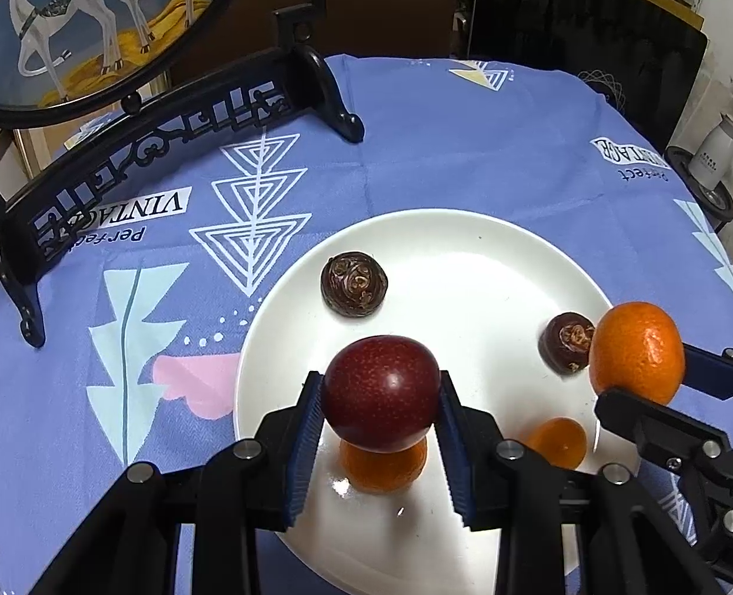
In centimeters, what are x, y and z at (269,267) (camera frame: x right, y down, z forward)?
(-7.3, -2.2, 26.5)

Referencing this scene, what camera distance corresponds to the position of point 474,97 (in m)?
0.393

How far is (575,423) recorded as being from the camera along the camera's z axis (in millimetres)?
176

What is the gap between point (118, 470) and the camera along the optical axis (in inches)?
7.27

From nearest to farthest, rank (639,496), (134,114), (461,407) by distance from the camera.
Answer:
1. (639,496)
2. (461,407)
3. (134,114)

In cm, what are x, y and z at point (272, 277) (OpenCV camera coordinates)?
(-7.0, -1.5, 26.1)

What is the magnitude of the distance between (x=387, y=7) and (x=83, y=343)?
40.05 inches

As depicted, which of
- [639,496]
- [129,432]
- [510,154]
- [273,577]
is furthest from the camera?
[510,154]

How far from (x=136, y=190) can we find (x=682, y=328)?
55.2cm

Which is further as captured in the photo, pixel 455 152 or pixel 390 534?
pixel 455 152

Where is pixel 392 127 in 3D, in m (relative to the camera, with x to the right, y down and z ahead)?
(0.027, -0.181, 0.355)

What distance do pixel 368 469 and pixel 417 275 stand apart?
0.138m

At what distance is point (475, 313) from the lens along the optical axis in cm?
24.0

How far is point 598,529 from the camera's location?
0.168 ft

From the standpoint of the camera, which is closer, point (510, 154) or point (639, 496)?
point (639, 496)

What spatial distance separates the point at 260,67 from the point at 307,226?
17.2 centimetres

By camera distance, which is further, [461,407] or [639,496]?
[461,407]

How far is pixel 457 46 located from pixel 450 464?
3.744ft

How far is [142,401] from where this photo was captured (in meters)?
0.209

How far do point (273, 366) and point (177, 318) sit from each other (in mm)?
97

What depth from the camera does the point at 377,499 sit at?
7.11 inches

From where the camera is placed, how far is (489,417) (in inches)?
3.54

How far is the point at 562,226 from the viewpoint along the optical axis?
11.26 inches
